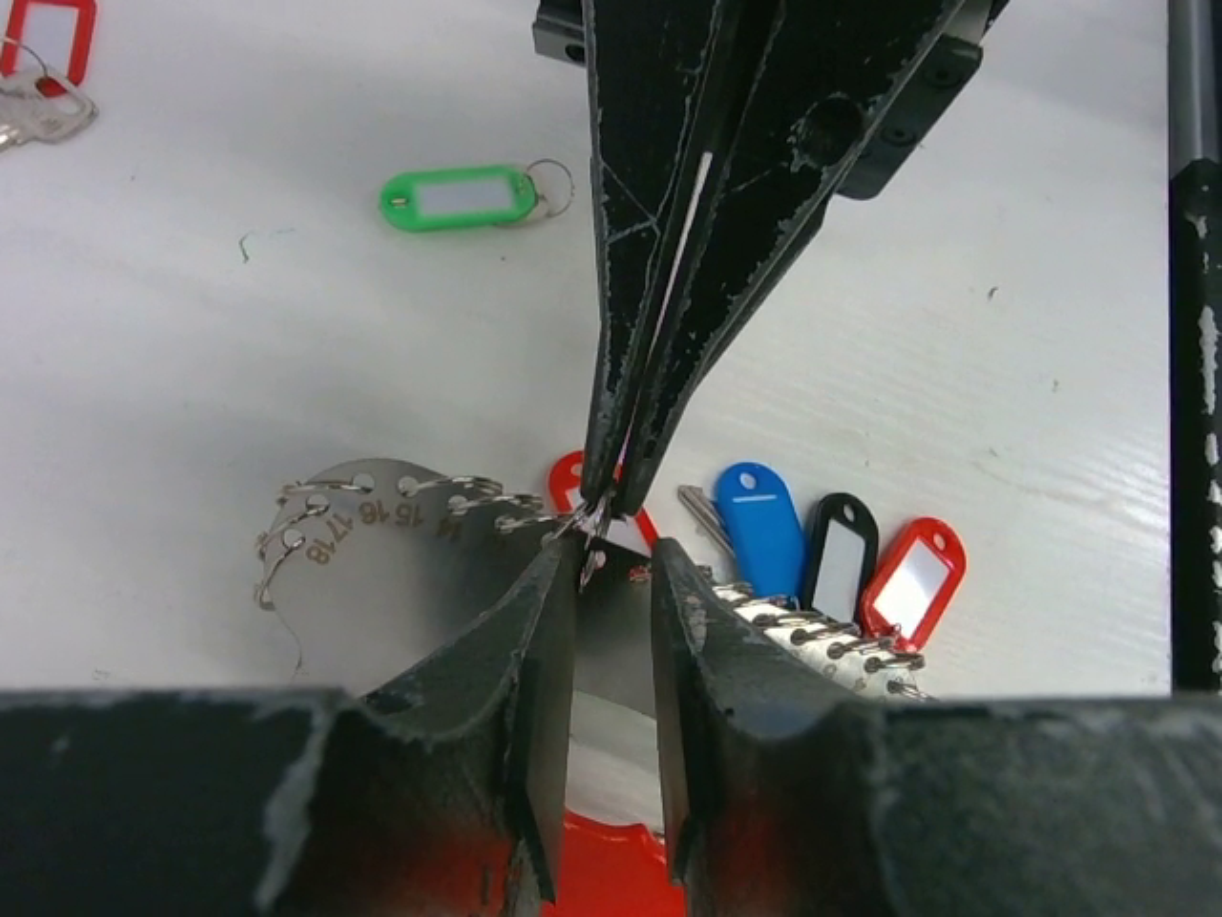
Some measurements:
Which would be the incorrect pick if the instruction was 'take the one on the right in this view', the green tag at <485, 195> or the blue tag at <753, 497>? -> the green tag
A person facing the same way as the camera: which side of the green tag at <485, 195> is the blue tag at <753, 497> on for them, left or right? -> right
